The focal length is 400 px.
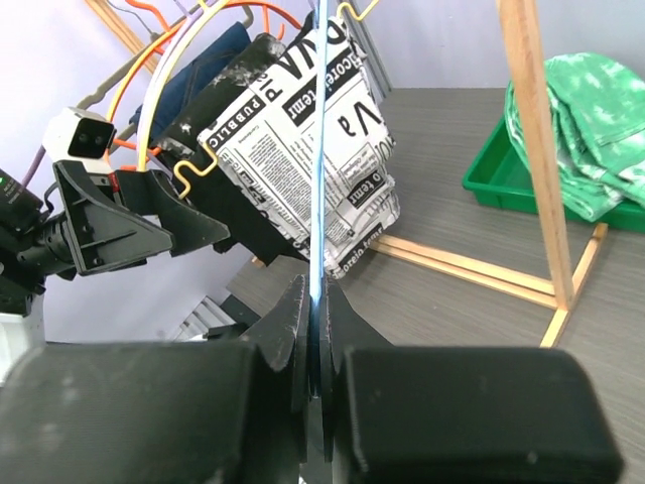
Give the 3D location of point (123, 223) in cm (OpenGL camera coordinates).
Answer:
(-16.8, 1.5, -32.9)

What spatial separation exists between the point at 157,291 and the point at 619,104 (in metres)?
0.90

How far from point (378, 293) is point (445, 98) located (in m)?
0.53

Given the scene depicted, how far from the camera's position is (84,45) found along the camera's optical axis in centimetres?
61.9

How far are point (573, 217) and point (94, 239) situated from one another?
0.62 m

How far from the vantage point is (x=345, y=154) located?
19.94 inches

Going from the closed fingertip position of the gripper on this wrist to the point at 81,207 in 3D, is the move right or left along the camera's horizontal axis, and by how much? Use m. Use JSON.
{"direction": "left", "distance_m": 0.204}

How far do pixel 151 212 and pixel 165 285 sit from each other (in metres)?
0.48

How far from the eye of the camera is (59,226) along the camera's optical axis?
0.37 meters

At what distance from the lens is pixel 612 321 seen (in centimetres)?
48.7

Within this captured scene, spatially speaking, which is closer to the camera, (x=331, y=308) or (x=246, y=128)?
(x=331, y=308)

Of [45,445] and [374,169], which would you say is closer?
[45,445]

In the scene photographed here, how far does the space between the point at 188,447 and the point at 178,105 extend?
0.57 meters

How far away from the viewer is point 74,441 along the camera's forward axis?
0.097 ft

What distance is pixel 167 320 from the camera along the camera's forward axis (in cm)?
88.5

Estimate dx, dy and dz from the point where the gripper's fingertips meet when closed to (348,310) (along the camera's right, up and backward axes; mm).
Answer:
(9, -1, 42)

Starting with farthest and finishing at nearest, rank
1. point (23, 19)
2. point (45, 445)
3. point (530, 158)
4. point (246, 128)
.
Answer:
point (23, 19) > point (246, 128) > point (530, 158) > point (45, 445)

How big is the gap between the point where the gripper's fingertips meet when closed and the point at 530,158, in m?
0.25

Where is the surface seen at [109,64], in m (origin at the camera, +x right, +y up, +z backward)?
(-0.355, 0.293, -0.645)

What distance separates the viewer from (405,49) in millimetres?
941

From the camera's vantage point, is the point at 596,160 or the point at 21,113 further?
the point at 21,113

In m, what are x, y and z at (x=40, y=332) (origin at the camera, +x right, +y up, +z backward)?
(-0.339, -0.109, -0.468)

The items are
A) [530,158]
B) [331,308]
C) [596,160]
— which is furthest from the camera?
[596,160]

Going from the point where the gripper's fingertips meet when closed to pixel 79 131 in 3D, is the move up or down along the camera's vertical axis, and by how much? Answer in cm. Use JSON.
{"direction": "up", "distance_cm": 12.0}

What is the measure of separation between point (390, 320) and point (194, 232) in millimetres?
361

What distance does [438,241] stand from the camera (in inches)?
27.27

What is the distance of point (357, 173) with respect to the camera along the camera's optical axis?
524 mm
